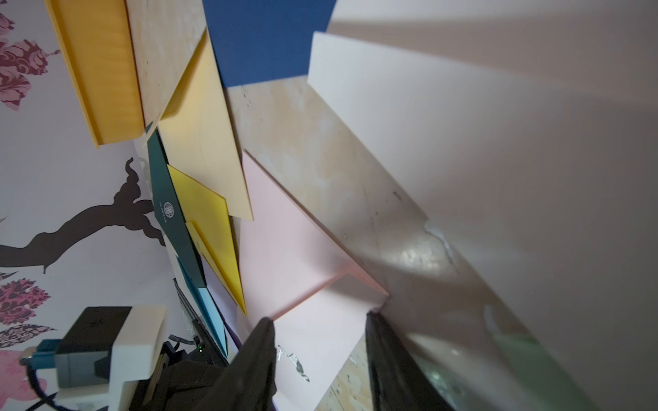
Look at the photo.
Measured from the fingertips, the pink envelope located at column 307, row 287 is 3.7cm away.
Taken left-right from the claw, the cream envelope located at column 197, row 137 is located 10.8cm left.
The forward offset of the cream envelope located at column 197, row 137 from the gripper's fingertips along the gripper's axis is 13.6cm.
